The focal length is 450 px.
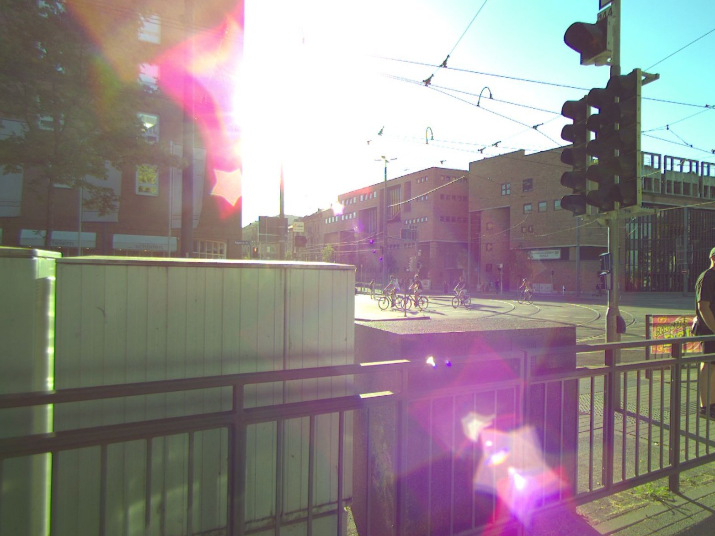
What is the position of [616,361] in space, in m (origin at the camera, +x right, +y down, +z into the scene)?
(4.93, 1.72, 8.23)

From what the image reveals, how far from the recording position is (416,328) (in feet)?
45.1

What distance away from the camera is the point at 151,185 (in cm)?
2646

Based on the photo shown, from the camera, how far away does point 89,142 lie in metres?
13.4

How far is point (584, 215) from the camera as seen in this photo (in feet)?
16.7

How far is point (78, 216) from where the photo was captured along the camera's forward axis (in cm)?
2079

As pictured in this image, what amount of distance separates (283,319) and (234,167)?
48.4 feet

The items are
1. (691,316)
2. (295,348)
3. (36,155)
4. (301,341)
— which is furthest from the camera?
(36,155)

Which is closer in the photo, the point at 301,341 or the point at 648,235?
the point at 301,341

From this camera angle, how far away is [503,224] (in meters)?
72.0

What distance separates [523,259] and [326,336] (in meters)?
55.4

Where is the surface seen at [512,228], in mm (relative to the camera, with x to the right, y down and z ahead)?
(24174, -5862, 68771)

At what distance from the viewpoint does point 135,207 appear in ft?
85.3

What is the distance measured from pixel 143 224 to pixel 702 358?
26.8 m

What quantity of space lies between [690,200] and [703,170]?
5892 millimetres

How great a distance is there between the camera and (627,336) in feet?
38.7

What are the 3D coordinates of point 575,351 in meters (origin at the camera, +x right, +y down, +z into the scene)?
(4.69, 1.73, 9.34)

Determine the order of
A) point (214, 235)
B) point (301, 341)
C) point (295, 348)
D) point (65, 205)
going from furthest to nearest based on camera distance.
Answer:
point (214, 235)
point (65, 205)
point (301, 341)
point (295, 348)

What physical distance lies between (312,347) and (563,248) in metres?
69.2

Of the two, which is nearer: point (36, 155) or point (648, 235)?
point (36, 155)

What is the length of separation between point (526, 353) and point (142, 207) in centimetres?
2344

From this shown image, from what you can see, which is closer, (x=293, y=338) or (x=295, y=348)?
(x=295, y=348)

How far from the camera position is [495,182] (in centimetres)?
7154
